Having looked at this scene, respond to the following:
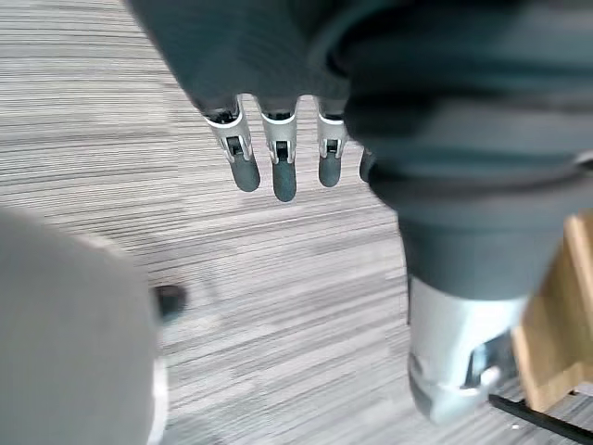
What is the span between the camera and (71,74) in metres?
0.47

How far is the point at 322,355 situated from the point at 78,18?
768mm

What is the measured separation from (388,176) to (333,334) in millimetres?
584

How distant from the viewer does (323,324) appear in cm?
58.8

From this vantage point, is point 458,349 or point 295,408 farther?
point 295,408

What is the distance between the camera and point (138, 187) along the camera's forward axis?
0.48 m

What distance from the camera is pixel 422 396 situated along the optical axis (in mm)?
94

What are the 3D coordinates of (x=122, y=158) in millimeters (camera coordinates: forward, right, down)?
(482, -312, -123)

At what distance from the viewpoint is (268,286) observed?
0.55 metres

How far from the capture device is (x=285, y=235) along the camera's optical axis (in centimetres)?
57.9

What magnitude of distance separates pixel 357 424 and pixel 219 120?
2.219 ft

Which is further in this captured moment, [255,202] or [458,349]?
[255,202]

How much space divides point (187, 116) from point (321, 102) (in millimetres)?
519

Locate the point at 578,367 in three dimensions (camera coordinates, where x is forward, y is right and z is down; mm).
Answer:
(648, 640, 320)

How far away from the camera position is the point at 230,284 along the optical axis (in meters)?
0.53

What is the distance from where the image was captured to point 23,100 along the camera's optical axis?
1.443 ft

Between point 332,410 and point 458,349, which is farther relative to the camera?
point 332,410

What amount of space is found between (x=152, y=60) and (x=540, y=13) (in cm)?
64.1

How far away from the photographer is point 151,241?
483mm

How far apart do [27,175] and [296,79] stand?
0.56 meters

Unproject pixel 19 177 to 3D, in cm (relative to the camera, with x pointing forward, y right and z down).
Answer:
(42.7, -43.6, -8.1)
